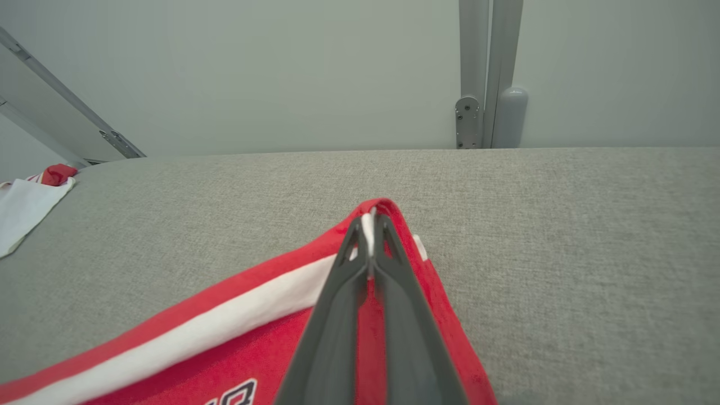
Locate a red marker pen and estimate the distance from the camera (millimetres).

No red marker pen in view, so I can't say.

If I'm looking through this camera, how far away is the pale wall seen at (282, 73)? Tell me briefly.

Roughly 481 millimetres.

